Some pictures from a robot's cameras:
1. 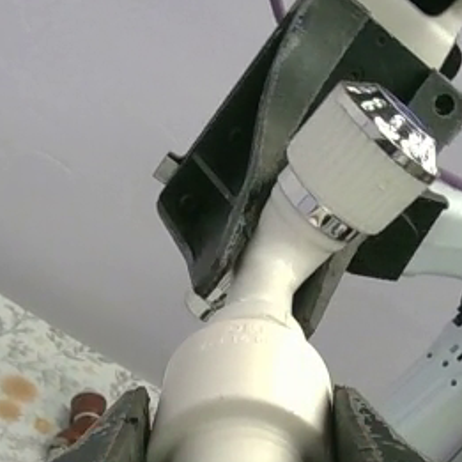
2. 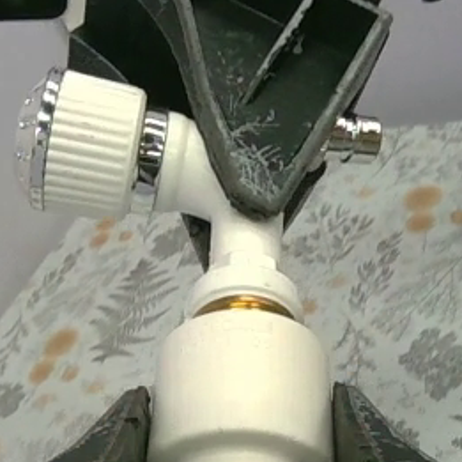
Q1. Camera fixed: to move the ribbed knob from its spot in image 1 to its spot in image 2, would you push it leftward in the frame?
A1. yes

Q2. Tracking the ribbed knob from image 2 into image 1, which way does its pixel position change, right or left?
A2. right

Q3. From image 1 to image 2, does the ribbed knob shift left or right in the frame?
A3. left

